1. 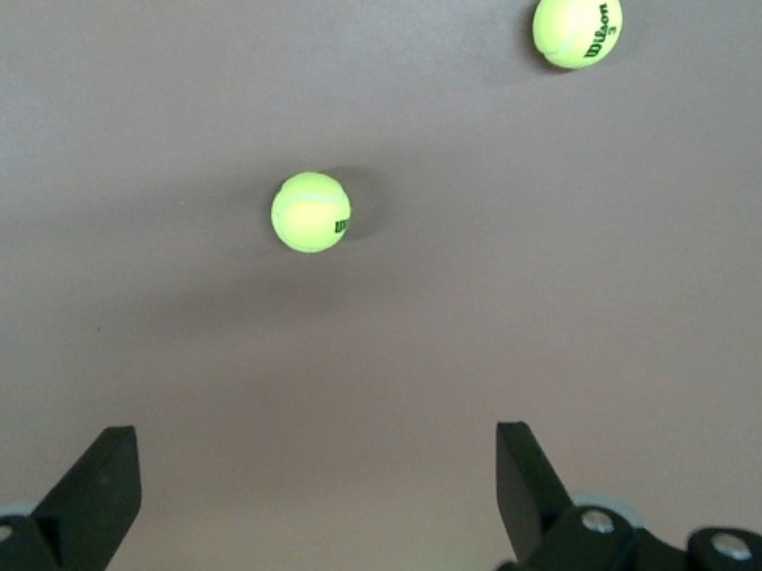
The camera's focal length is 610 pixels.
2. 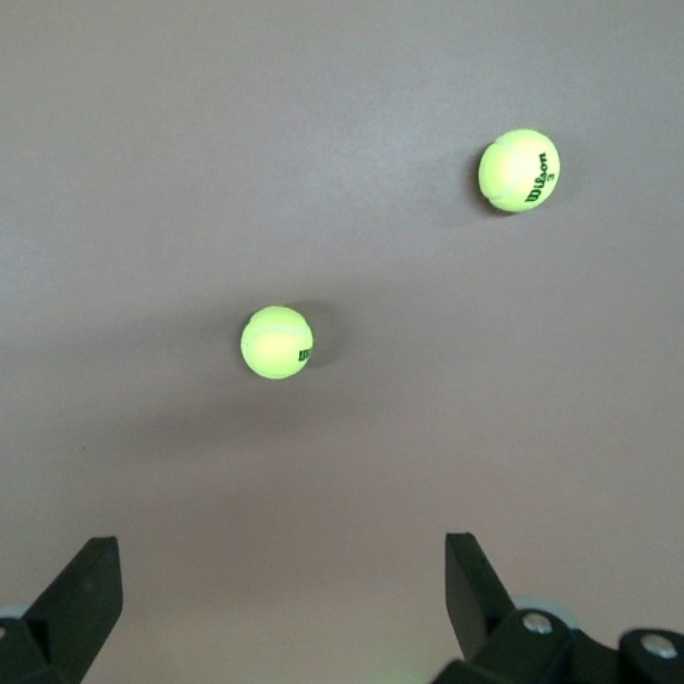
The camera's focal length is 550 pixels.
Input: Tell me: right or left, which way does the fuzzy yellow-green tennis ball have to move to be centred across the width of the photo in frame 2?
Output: left
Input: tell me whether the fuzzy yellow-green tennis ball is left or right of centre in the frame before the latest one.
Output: right
